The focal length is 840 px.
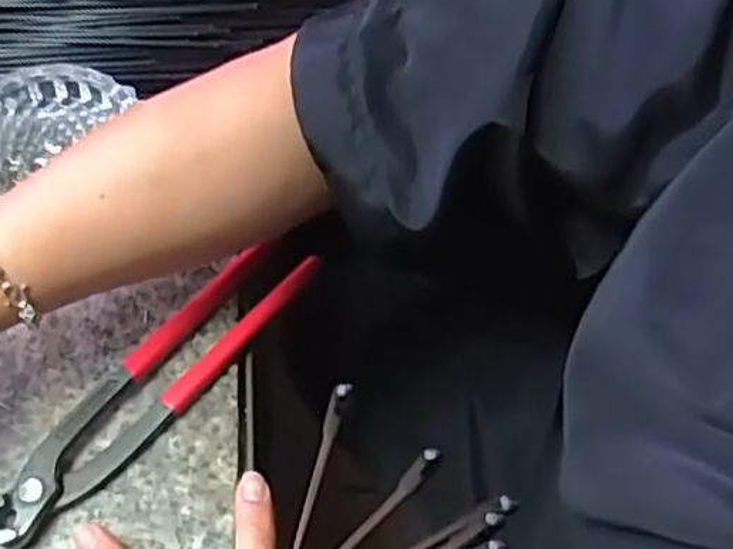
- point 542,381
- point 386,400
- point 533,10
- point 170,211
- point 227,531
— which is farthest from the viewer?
point 386,400

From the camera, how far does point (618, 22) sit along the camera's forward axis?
0.28 meters

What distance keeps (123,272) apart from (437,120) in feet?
0.44

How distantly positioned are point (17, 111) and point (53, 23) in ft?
0.23

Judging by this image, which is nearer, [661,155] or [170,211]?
[661,155]

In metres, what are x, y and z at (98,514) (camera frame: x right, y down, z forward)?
(-0.120, 0.108, 0.358)

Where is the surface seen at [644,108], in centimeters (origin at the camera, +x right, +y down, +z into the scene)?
(8.2, -5.0, 27.9)

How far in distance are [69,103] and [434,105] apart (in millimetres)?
247

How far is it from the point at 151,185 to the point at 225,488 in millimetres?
143

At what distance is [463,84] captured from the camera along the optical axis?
295mm

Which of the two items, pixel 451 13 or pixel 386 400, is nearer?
pixel 451 13

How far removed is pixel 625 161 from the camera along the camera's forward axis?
291 mm

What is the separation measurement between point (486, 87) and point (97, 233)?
149 millimetres

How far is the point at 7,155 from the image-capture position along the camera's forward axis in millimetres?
446

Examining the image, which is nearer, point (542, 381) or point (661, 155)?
point (661, 155)

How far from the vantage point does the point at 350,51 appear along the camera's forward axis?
313 mm

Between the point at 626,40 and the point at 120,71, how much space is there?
311mm

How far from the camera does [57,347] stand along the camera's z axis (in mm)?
397

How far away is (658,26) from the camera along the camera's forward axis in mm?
272

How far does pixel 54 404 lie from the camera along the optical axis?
1.251 ft

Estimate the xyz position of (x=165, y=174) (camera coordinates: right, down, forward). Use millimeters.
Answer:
(-76, -38, 312)

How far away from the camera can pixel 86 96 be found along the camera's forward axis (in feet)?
1.50

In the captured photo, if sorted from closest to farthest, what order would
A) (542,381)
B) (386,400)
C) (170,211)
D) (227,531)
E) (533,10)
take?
(533,10) < (170,211) < (227,531) < (542,381) < (386,400)
